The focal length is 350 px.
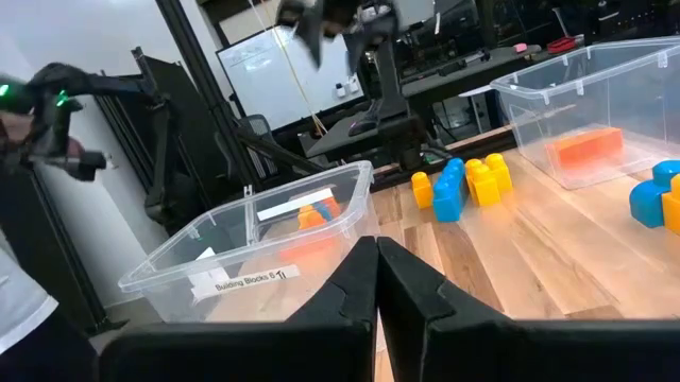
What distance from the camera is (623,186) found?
0.444 m

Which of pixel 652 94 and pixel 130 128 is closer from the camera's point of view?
pixel 652 94

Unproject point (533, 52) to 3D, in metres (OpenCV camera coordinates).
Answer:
(0.540, -0.400, 0.985)

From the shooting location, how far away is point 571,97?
16.60 inches

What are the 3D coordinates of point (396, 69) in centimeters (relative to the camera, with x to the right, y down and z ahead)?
(9.9, -23.8, 67.2)

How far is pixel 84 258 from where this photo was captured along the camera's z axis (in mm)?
2347

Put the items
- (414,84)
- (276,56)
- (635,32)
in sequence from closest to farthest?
(414,84), (635,32), (276,56)

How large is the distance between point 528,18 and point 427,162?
392.2 centimetres

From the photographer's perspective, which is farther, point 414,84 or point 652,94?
point 414,84

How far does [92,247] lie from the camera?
2319 millimetres

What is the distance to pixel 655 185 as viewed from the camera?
35.8 cm

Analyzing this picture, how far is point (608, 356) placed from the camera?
3.6 centimetres

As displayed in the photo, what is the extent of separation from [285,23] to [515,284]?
46.0 cm

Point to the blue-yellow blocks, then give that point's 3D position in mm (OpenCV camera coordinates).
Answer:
(462, 186), at (189, -8, 560)

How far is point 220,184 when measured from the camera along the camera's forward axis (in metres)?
2.787

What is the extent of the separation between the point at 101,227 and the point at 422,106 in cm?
226.2

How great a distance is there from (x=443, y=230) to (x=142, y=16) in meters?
3.374

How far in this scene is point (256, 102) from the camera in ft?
11.831
